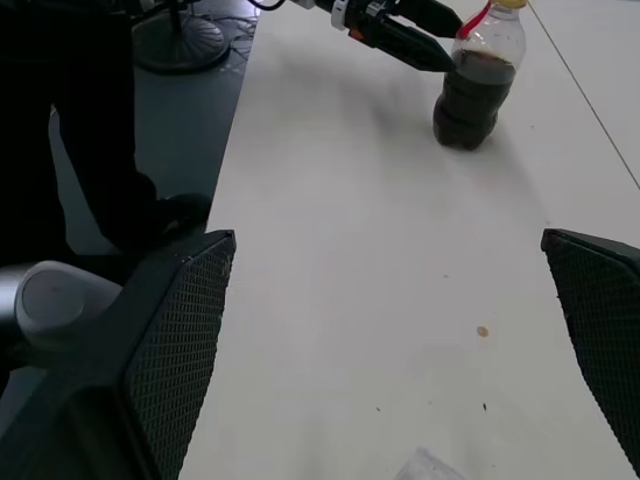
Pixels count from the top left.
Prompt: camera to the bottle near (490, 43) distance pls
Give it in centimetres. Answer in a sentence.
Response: It's roughly 35.6 cm from the lens.

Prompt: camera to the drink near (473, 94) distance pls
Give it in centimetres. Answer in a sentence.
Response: It's roughly 37.8 cm from the lens.

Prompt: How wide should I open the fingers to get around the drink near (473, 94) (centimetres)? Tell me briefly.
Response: Roughly 5.0 cm.

